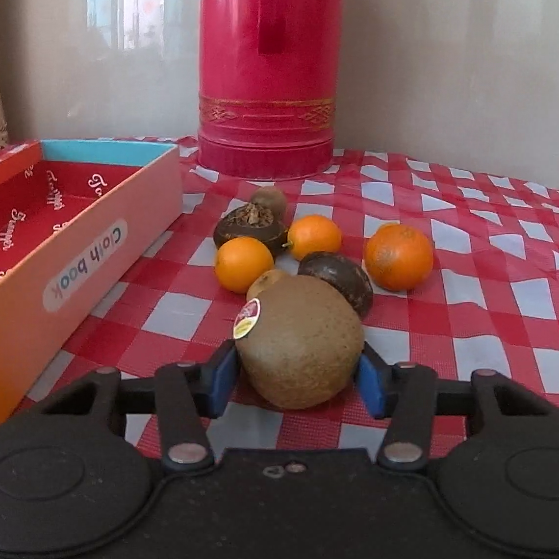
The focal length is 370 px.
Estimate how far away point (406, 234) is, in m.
0.209
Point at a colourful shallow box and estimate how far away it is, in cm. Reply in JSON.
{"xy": [60, 267], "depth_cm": 15.2}
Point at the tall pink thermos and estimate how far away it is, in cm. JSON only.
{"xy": [266, 51], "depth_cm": 27.2}
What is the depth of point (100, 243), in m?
0.183
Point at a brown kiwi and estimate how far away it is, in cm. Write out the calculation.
Position in the image: (300, 341)
Edges: (241, 318), (354, 367)
Size in pixels = sqrt((354 - 241)^2 + (367 - 318)^2) = 123 px
Real size: about 4.4 cm
Depth = focal length * real size / size in pixels = 370 * 4.4 / 123 = 13.2 cm
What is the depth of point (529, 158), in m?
0.411
